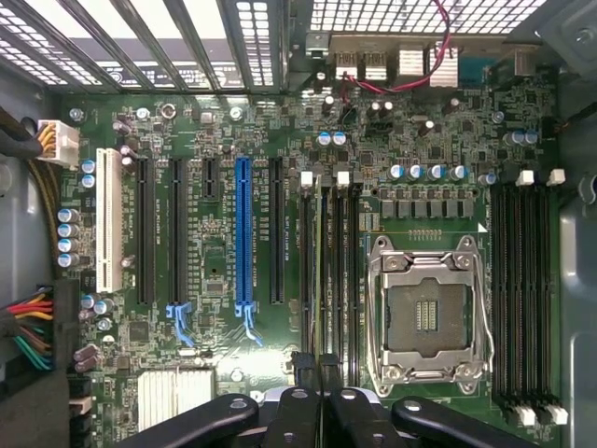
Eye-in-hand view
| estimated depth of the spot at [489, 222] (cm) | 24 |
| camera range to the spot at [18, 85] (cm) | 20 |
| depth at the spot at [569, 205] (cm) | 24 |
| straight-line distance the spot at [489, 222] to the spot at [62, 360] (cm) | 28 |
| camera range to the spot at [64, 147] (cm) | 21 |
